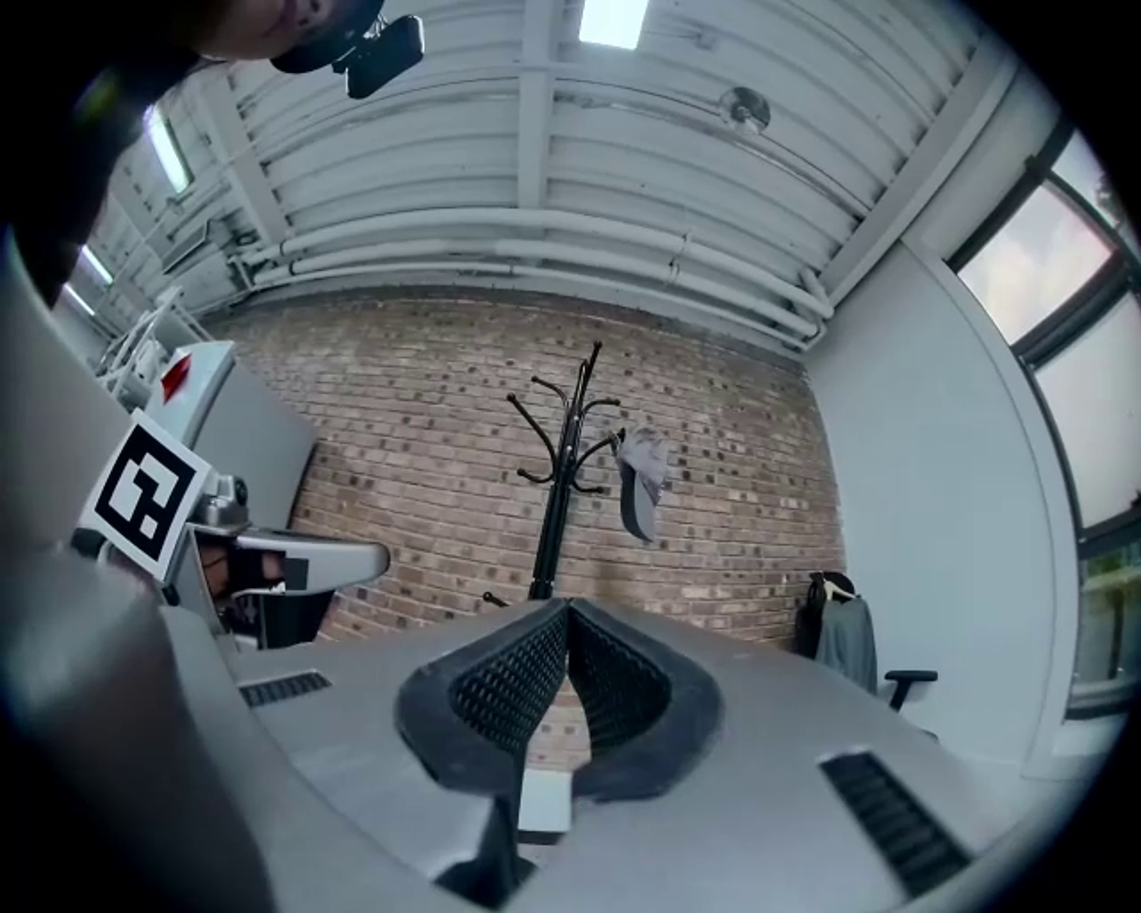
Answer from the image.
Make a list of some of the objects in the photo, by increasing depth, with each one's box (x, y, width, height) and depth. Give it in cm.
gray cap: [617, 428, 52, 114]; 55.4 cm
black coat rack: [483, 342, 143, 264]; 70.4 cm

